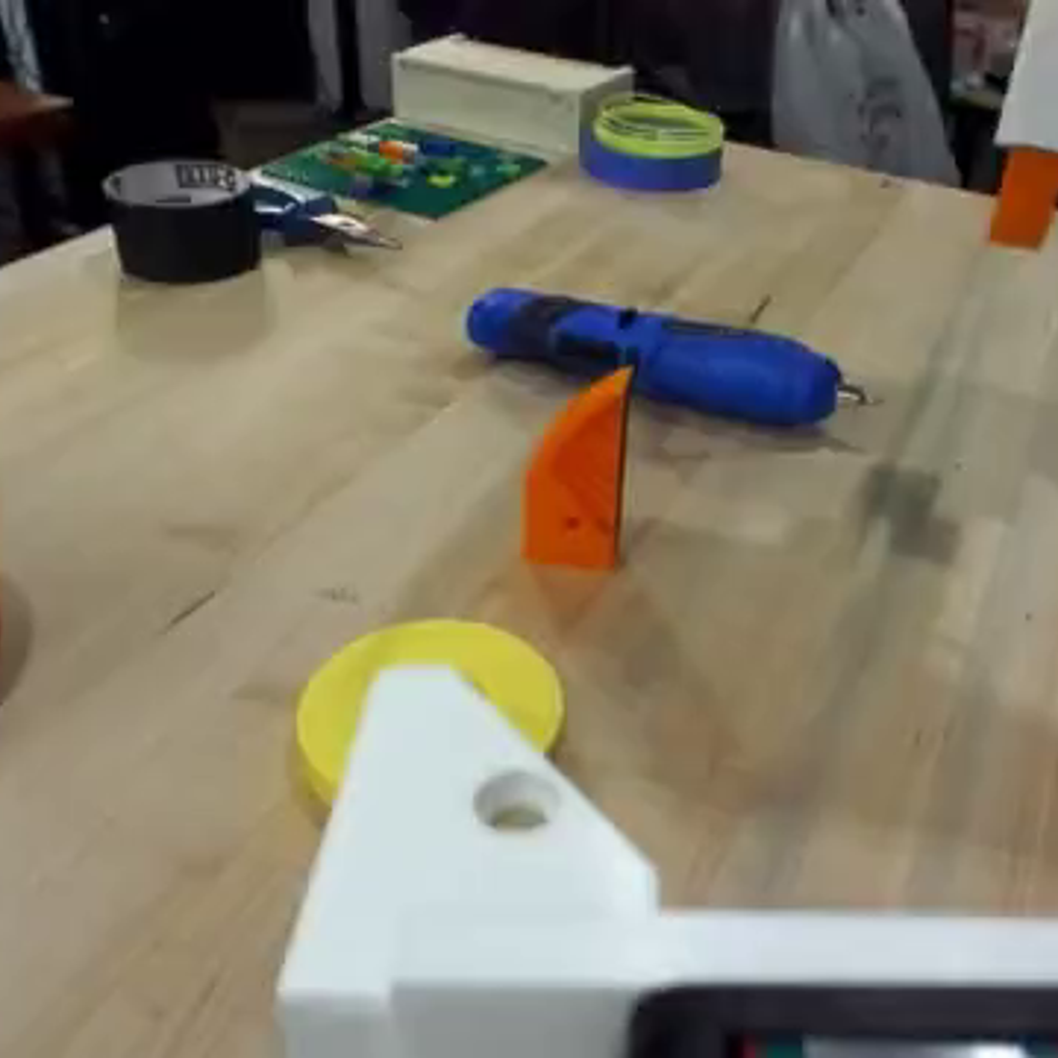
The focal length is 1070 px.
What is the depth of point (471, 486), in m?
0.50
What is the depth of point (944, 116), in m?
1.63
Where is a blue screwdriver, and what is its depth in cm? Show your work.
Position in the image: (730, 371)
Opposite edges: (467, 320), (862, 399)
Span in the image = √((862 - 467)² + (399 - 320)²) = 403 px
Real span ≈ 22.4 cm
Depth = focal length · real span / span in the image = 1070 · 22.4 / 403 = 59.5 cm
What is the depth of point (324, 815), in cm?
34.3
